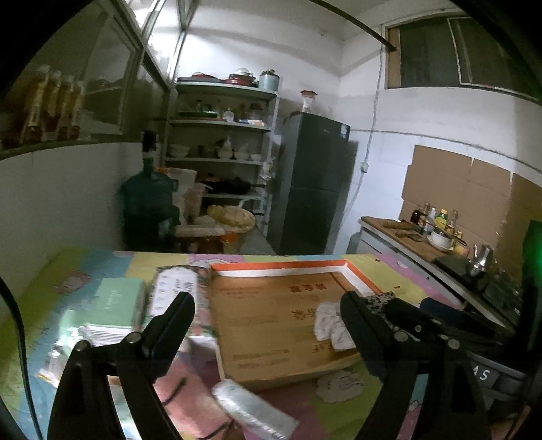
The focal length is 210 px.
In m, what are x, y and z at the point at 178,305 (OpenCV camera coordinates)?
(-0.046, 0.035, 0.094)

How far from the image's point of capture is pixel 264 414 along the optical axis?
121 millimetres

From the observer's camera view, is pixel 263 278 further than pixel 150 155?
No

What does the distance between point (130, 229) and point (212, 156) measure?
4.023ft

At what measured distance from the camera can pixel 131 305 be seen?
18.7cm

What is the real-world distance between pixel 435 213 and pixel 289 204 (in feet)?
4.344

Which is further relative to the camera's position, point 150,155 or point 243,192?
point 243,192

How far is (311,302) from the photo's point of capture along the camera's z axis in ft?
1.120

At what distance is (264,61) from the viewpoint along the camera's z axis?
1755mm

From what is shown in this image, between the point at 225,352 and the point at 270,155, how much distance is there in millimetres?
1913

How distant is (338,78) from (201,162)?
2.103m

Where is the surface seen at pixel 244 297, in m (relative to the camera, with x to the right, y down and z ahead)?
(-0.041, 0.102, 0.332)

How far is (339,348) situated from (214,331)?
0.523 feet

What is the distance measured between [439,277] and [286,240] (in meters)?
1.592

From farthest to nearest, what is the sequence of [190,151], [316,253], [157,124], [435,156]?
1. [316,253]
2. [190,151]
3. [157,124]
4. [435,156]

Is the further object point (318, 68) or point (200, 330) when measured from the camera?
point (318, 68)

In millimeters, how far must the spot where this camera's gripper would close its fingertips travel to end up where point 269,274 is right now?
270

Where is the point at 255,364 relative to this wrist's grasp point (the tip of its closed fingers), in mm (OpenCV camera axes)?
(-16, 121, 86)

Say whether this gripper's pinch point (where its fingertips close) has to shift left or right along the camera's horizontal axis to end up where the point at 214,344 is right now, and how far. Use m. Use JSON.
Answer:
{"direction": "left", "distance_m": 0.058}

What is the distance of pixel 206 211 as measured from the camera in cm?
169.6

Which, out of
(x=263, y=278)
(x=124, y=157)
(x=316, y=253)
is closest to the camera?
(x=263, y=278)

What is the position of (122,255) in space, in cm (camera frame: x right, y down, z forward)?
(-32.8, 4.2, 38.0)

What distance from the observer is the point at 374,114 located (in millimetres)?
1657

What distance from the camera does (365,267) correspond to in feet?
1.634

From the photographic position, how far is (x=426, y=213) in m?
1.212

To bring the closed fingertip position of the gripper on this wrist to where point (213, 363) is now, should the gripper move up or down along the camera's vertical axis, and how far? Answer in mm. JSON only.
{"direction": "down", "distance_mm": 110}

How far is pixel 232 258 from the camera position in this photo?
0.458 meters
